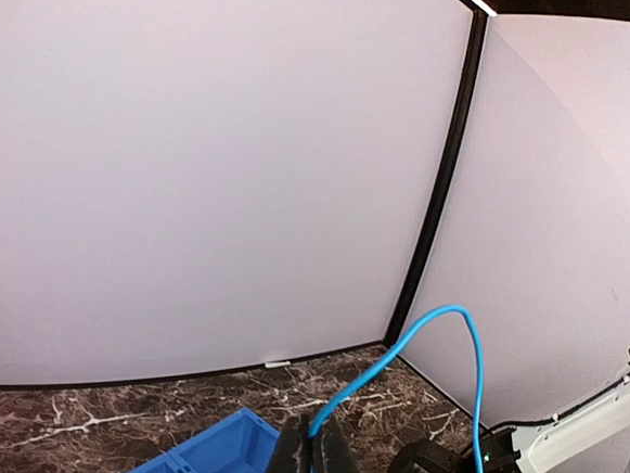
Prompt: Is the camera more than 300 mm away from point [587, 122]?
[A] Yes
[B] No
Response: A

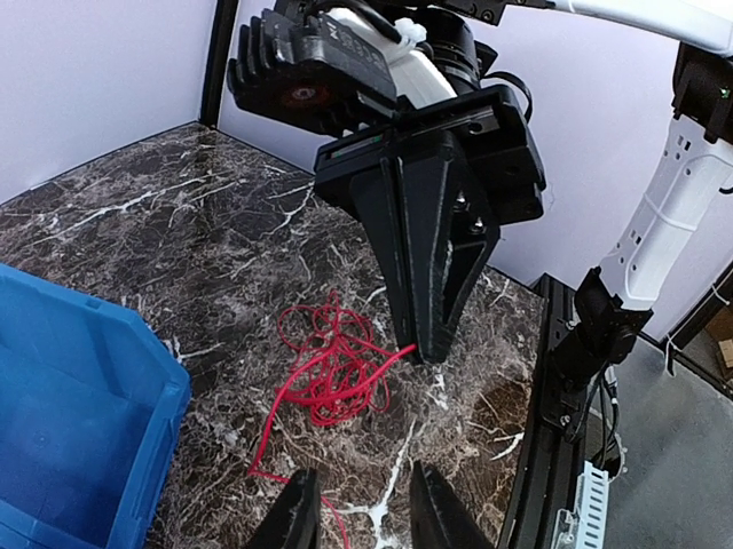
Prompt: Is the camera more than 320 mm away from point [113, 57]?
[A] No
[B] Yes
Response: B

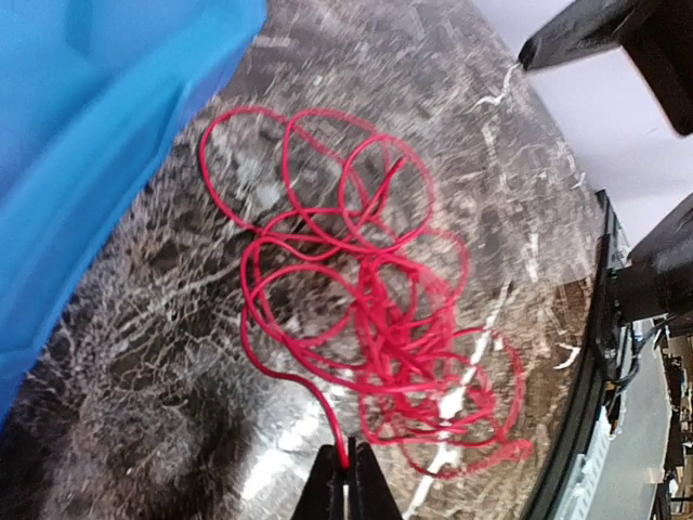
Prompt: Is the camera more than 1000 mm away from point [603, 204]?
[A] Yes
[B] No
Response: B

